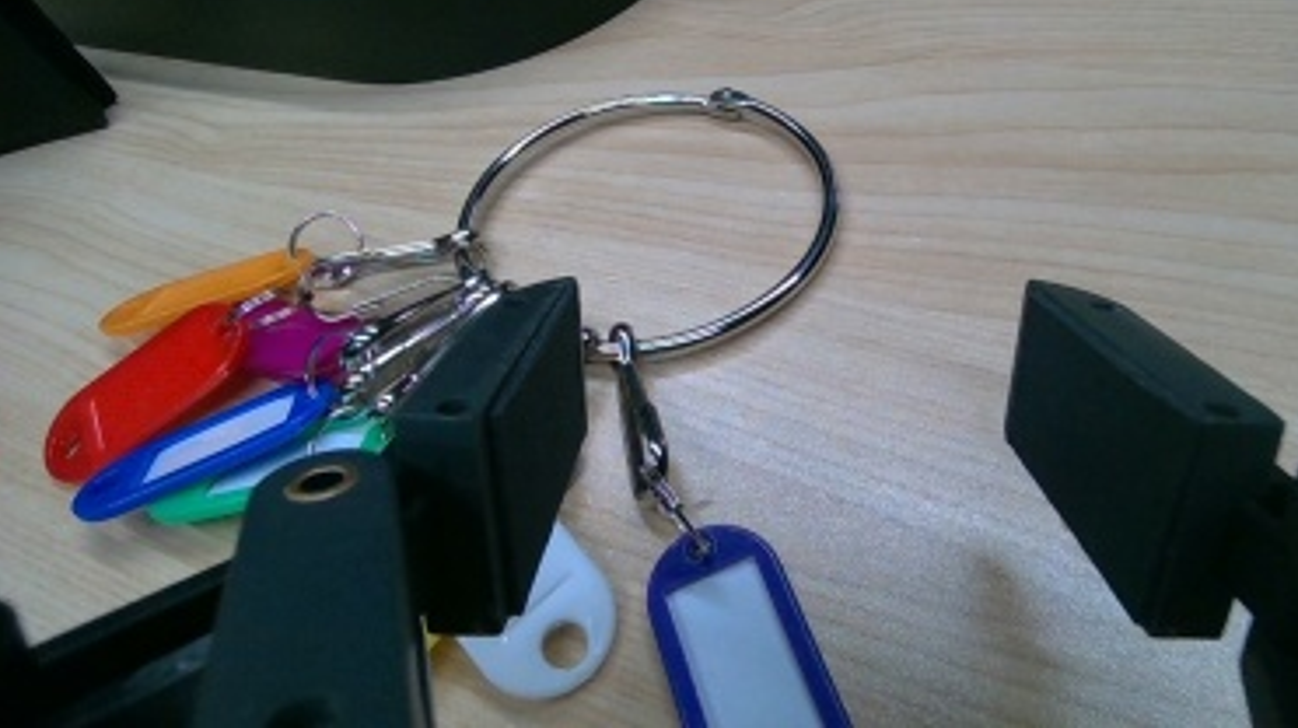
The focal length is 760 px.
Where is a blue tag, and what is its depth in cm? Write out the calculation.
Position in the image: (739, 652)
Opposite edges: (668, 672), (803, 613)
Size in pixels = sqrt((803 - 668)^2 + (672 - 613)^2) = 147 px
Physical size ≈ 2.1 cm
Depth = focal length * physical size / size in pixels = 760 * 2.1 / 147 = 10.9 cm
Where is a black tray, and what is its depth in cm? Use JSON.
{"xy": [411, 19], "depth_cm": 21.5}
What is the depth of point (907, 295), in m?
0.15
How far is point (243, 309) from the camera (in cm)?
15.6
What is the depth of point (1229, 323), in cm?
13.7
